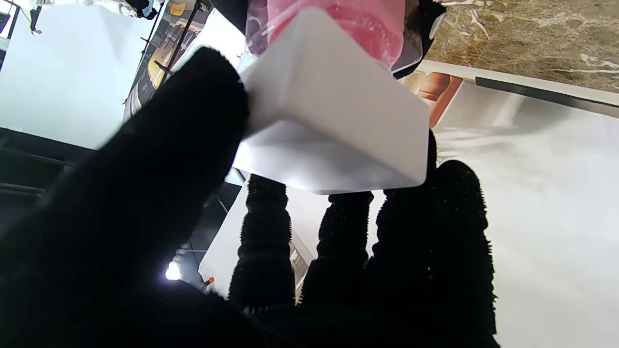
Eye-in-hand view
Who is nearer to the camera, pixel (357, 149) or pixel (569, 135)?
(A) pixel (569, 135) (B) pixel (357, 149)
B
Are the camera and pixel (547, 89) separated by more than 30 cm?
(A) Yes (B) No
A
Depth estimate for pixel (289, 120), please.
(A) 12 cm (B) 18 cm (C) 7 cm (D) 29 cm
C
How far apart, point to point, are pixel (569, 135) and pixel (8, 175)?
(A) 300 cm (B) 200 cm (C) 452 cm
C
Guess how far pixel (434, 122) is from the lens.
(A) 66 cm (B) 135 cm
A
